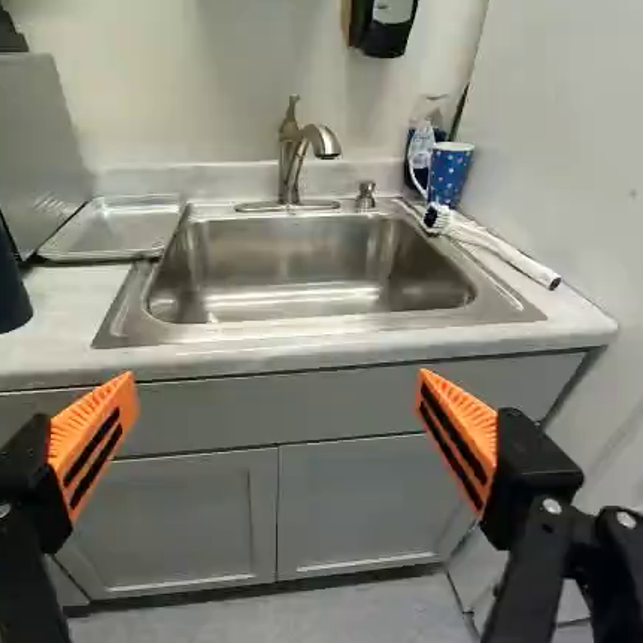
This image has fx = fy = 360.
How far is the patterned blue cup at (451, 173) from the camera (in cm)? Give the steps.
Real size ≈ 8.0 cm
Opposite edges: (430, 170), (466, 176)
Size in pixels = √((466 - 430)² + (176 - 170)²) = 36 px
Depth = focal length × real size / size in pixels = 360 × 8.0 / 36 = 80.0 cm
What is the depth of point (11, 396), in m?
0.457
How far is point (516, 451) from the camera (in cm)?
11.7
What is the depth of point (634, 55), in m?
0.451
